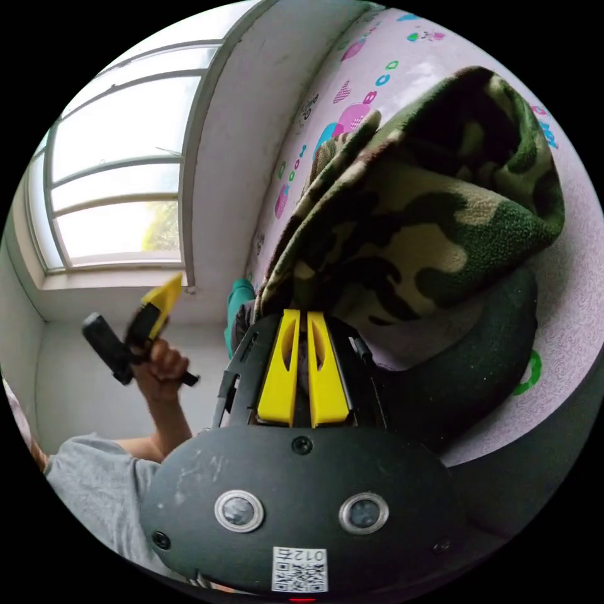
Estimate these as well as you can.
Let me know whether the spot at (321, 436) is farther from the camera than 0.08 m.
no
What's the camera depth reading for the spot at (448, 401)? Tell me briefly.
The estimated depth of the spot at (448, 401) from the camera is 0.129 m.
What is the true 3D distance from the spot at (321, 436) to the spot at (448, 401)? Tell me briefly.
A string stretched from the spot at (321, 436) to the spot at (448, 401) would measure 0.177 m.
